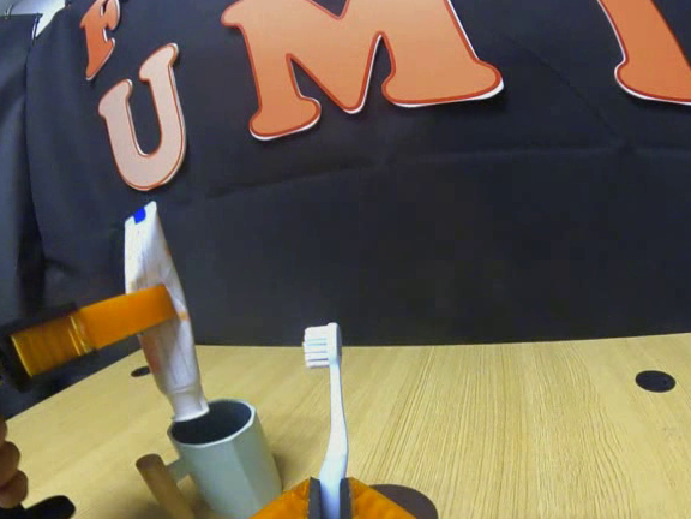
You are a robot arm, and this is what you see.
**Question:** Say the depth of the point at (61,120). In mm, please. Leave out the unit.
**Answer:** 717

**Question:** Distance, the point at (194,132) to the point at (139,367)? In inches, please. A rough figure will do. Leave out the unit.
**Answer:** 19

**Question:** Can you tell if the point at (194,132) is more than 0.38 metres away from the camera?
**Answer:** yes

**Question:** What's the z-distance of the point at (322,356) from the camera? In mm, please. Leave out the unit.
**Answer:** 177

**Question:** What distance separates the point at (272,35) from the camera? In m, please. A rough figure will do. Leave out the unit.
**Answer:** 0.48

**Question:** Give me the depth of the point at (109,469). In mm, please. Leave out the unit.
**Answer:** 290

